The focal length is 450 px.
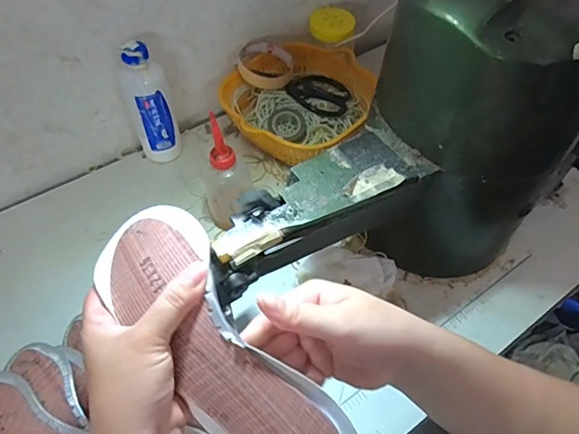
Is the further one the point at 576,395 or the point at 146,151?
the point at 146,151

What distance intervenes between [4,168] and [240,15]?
14.64 inches

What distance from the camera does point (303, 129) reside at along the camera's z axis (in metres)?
0.651

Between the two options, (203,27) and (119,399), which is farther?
(203,27)

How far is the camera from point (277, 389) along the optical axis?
0.948 ft

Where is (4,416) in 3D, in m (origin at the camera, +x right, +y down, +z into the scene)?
(-0.255, 0.179, 0.406)

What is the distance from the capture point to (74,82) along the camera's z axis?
0.567 meters

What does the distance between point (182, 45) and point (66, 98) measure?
0.537ft

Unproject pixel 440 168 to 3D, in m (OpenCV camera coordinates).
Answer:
(0.146, -0.047, 0.433)

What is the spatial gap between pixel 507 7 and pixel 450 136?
0.111 metres

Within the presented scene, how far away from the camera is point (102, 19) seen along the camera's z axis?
20.84 inches

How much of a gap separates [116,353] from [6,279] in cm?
37.0

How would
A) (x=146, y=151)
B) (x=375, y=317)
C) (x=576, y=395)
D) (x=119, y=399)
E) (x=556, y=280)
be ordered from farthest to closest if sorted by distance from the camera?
(x=146, y=151), (x=556, y=280), (x=576, y=395), (x=375, y=317), (x=119, y=399)

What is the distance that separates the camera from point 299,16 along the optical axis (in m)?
0.708

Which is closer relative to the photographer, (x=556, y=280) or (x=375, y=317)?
(x=375, y=317)

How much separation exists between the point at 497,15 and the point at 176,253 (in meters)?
0.296

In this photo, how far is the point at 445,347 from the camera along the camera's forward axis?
12.40 inches

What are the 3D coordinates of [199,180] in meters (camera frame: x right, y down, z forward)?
(-0.128, -0.053, 0.649)

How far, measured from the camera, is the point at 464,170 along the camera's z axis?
0.423 m

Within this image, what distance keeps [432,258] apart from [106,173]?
1.549 ft

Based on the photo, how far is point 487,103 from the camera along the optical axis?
1.208 feet

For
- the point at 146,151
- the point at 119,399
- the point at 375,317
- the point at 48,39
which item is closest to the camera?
the point at 119,399

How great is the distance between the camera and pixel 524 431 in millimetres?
319
